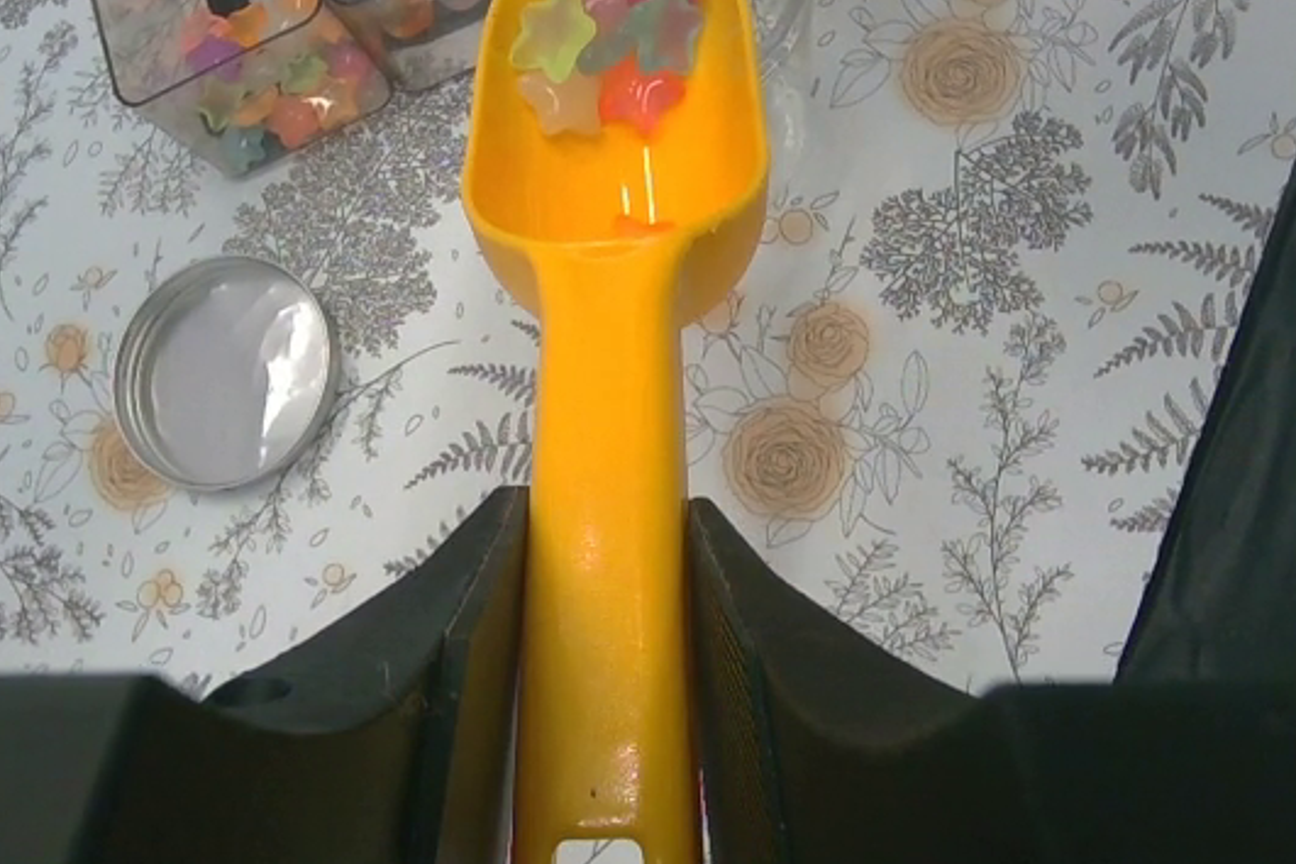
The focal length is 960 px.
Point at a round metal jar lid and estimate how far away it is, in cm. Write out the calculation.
Location: (225, 364)
Endpoints: (226, 257), (226, 486)
Size in the image = 486 − 257 = 229 px
True size ≈ 8.7 cm
Depth = focal length × true size ÷ size in the image = 960 × 8.7 ÷ 229 = 36.5 cm
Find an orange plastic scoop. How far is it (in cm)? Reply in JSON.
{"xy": [611, 730], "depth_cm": 11.3}
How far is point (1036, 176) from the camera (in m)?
0.316
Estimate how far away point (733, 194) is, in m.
0.182
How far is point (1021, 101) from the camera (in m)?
0.322
